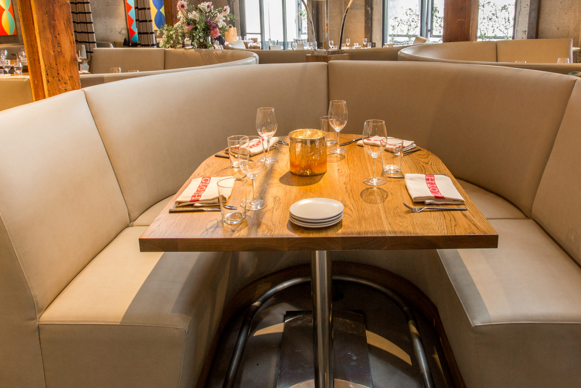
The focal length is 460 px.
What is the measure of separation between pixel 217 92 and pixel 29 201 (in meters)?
1.23

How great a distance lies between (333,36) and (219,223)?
9.77m

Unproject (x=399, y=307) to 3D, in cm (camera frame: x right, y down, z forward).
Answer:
(50, 50, 217)

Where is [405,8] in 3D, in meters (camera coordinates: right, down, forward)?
(2.28, -3.68, 8.71)

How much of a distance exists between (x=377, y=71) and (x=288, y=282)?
1.24 metres

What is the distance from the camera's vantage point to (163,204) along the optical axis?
2143 mm

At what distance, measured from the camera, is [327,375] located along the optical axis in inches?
66.5

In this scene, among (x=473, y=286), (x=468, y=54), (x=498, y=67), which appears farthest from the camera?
(x=468, y=54)

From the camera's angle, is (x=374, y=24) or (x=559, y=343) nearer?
(x=559, y=343)

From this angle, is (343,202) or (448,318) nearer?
(343,202)

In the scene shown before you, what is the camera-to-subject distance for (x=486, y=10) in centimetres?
751

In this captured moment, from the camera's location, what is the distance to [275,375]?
6.36ft

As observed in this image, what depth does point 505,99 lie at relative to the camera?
1.99 m

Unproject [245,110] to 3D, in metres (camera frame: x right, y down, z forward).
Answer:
(-0.24, -0.47, 2.53)

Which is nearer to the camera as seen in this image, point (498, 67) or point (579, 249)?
point (579, 249)

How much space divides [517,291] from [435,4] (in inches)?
323

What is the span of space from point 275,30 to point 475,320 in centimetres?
1187

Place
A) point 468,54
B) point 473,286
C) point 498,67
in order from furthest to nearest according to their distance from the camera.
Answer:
point 468,54 > point 498,67 > point 473,286

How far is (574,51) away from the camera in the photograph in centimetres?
626

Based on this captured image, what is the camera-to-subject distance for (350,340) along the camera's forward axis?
2.05 m

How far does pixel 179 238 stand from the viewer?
120cm

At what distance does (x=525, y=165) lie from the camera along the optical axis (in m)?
1.89

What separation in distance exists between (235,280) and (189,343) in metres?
0.80
